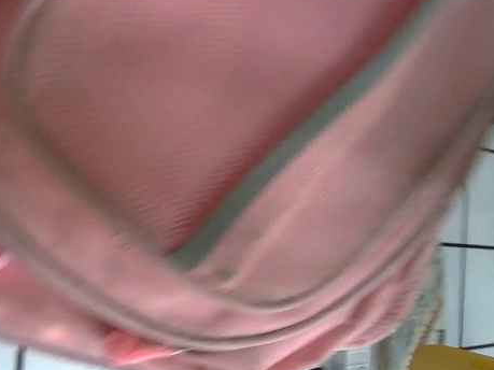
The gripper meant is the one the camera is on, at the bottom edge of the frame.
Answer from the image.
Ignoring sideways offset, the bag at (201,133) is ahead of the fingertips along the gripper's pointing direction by 2.8 inches.
